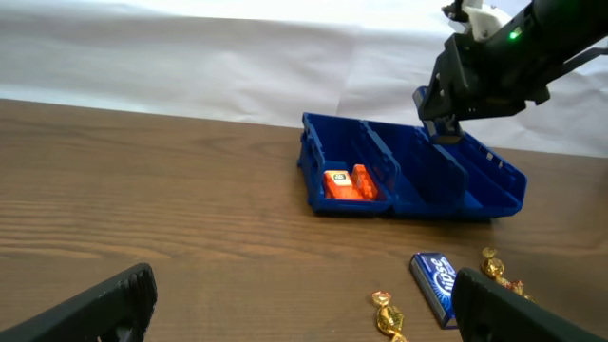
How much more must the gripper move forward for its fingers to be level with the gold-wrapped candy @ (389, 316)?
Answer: 124 millimeters more.
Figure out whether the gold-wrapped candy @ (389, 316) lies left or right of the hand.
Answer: Should be right.
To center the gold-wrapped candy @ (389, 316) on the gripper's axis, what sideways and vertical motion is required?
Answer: It's 75 millimeters right and 166 millimeters down in the gripper's frame.
